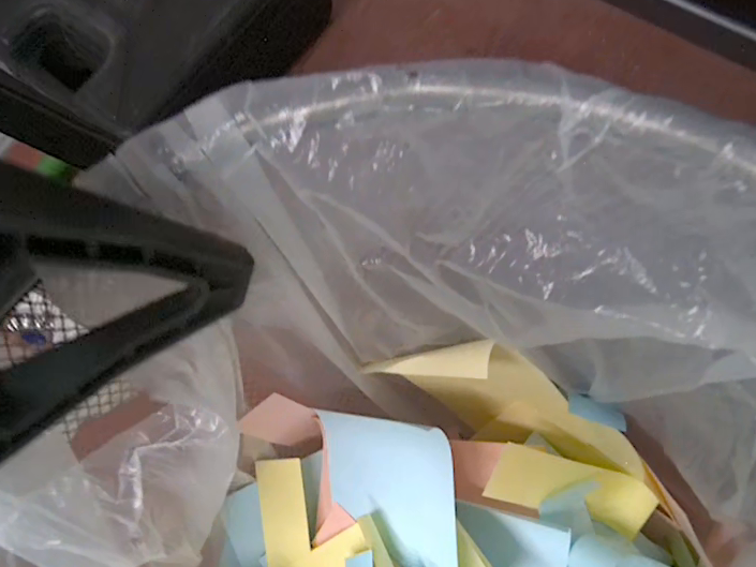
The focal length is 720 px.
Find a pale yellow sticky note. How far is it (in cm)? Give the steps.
Pixel: (535, 474)
Endpoints: (495, 468), (650, 513)
Apparent size = √((650 - 495)² + (513 - 468)²) = 161 px
True size ≈ 5.1 cm
Depth = focal length · true size / apparent size = 720 · 5.1 / 161 = 22.8 cm
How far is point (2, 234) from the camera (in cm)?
13.1
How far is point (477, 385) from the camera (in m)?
0.225
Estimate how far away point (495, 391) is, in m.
0.228
